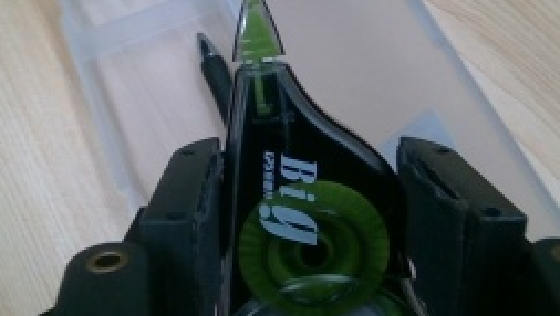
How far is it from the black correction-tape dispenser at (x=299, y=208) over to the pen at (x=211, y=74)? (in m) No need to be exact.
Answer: 0.14 metres
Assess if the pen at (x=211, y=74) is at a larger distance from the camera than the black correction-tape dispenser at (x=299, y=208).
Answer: Yep
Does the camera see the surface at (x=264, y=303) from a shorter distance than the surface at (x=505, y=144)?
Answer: Yep
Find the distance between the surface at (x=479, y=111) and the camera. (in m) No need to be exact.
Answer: 0.22 metres
